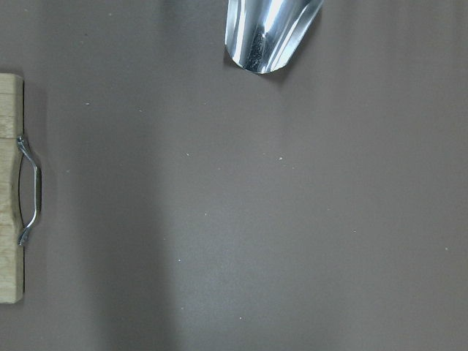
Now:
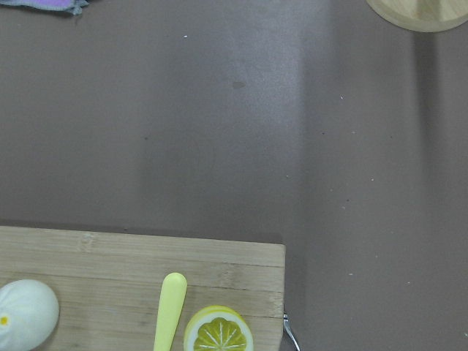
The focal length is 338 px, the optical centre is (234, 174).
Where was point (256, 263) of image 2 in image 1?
out of view
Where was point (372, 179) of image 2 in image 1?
[110, 13]
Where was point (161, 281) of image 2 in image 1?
out of view
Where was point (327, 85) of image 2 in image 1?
out of view
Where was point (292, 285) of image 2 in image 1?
[34, 114]
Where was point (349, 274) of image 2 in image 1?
[87, 104]
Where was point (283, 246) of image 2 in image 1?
[12, 75]
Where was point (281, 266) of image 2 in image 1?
[12, 93]
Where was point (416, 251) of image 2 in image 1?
[149, 83]
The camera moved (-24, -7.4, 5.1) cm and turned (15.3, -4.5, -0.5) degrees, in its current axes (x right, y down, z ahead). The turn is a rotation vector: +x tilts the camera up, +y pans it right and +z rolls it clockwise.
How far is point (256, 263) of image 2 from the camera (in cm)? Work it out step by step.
In image 1: out of view, so can't triangulate
Depth by eye ≈ 31.4 cm
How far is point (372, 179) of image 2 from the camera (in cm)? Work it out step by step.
In image 1: (110, 13)
Lens distortion: small
With the camera's turn undone = (110, 13) rotated by (-15.3, 4.5, 0.5) degrees = (149, 115)
Parallax in x = 149 - 372 = -223 px
Pixels from centre = 149 - 234 = -85 px
Depth = (focal length · move right - pixels from centre · move ahead) / parallax = (338 · (-24) - (-85) · 5.1) / (-223) = (-8112 - (-433.5)) / (-223) = -7678.5 / (-223) = 34.4 cm
